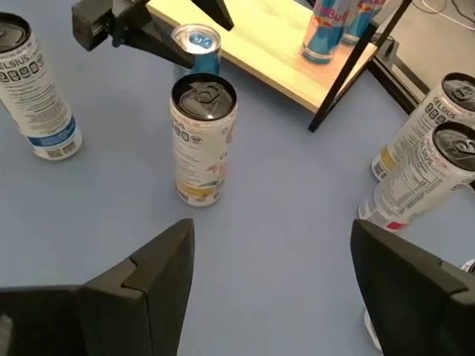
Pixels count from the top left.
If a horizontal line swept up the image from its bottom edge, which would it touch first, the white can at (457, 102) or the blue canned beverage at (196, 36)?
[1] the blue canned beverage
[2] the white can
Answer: [2] the white can
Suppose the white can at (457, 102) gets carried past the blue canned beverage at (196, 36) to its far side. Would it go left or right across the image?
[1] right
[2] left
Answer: [2] left
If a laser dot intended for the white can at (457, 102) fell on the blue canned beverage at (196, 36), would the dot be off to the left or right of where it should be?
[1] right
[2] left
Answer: [2] left
